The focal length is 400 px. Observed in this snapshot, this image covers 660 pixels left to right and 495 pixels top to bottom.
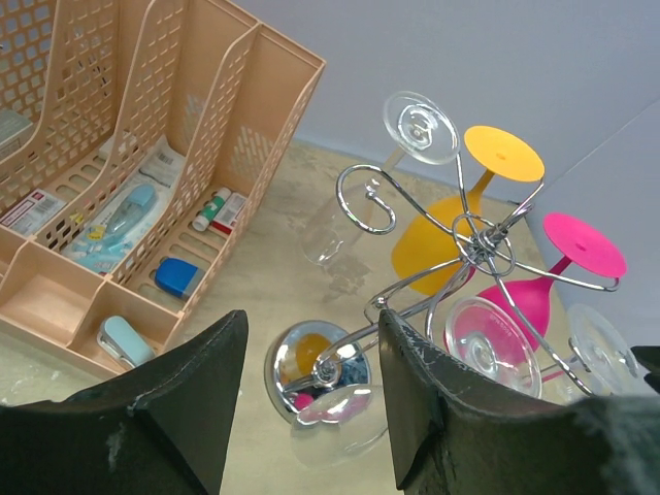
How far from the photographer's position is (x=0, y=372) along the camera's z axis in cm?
39.3

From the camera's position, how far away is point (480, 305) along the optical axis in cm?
23.5

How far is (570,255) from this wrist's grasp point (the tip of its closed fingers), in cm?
25.7

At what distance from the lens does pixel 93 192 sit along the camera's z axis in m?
0.46

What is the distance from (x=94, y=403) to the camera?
0.07 m

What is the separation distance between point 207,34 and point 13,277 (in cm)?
32.9

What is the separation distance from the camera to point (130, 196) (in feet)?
1.64

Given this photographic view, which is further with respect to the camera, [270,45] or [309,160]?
[309,160]

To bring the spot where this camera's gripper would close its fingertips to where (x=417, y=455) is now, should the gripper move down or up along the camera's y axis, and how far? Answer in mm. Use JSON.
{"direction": "down", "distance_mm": 18}

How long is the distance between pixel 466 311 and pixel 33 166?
511mm

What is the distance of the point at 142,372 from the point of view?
87mm

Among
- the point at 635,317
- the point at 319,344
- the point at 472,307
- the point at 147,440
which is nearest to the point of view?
the point at 147,440

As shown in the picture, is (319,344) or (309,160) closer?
(319,344)

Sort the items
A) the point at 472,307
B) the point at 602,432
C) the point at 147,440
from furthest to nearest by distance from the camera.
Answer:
1. the point at 472,307
2. the point at 147,440
3. the point at 602,432

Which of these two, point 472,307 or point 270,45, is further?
point 270,45

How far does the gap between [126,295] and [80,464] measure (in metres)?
0.39

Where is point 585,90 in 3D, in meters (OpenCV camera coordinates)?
(0.487, -0.313, 0.772)

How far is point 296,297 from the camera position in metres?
0.59

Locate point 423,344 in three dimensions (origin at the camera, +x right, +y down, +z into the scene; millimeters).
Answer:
(24, 25, 107)

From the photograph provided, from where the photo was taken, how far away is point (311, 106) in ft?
2.48

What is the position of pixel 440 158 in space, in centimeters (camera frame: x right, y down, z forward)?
(8.1, -7.1, 30.6)

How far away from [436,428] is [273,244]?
0.57 m

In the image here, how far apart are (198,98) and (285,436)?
0.44 m

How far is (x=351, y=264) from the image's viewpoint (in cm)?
66.7

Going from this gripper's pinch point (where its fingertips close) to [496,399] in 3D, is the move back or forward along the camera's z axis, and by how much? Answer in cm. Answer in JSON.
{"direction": "back", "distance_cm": 7.9}

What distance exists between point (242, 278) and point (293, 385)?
0.17 meters

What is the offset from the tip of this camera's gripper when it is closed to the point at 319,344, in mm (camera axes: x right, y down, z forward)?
(-13, 101, 390)
